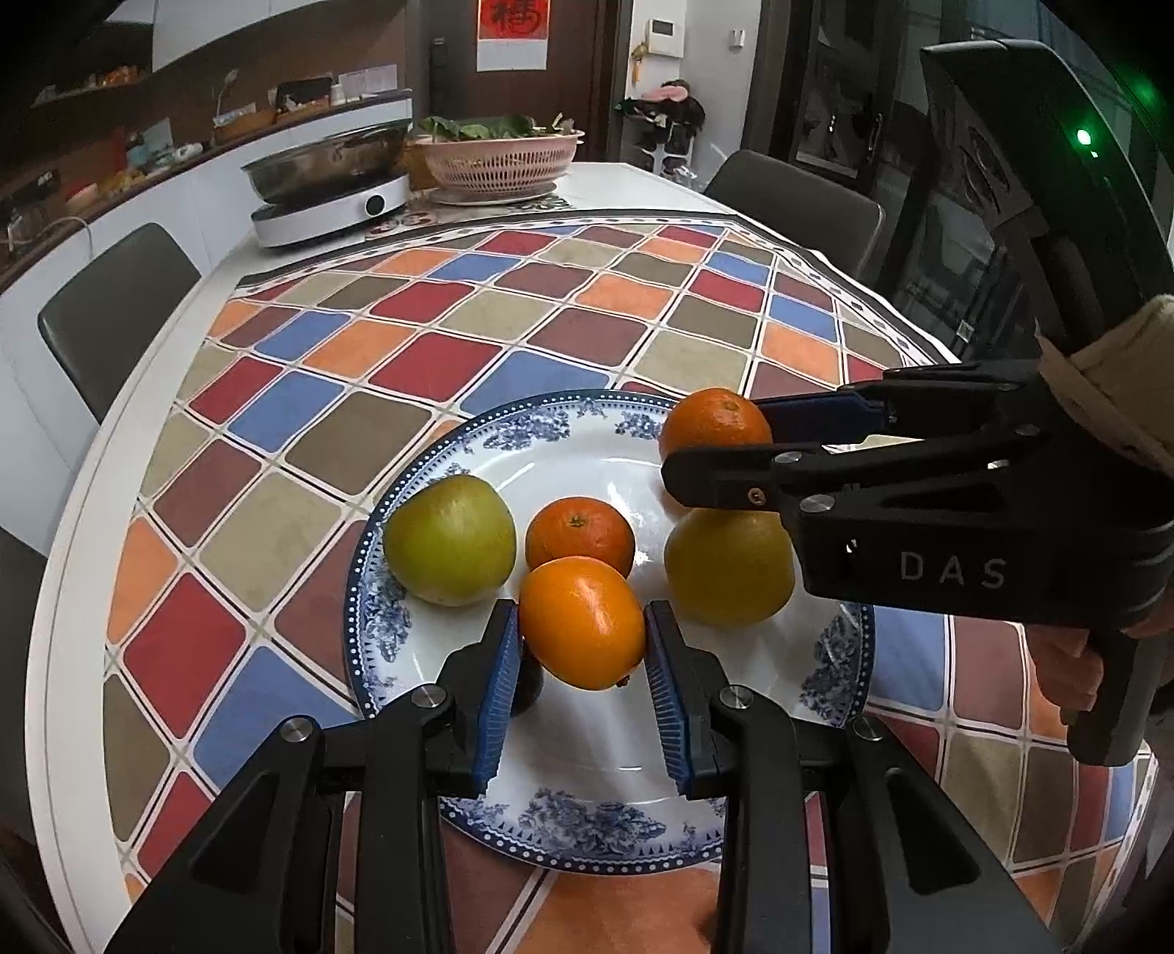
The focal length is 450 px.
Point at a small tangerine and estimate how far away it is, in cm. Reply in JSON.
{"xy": [580, 534], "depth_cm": 15.8}
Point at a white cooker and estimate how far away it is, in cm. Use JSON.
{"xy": [331, 191], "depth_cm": 42.3}
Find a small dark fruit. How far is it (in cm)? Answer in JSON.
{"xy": [530, 687], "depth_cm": 14.2}
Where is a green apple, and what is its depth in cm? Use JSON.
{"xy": [450, 540], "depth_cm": 14.1}
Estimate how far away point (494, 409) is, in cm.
22.4
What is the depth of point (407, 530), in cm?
14.1
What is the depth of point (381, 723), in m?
0.07
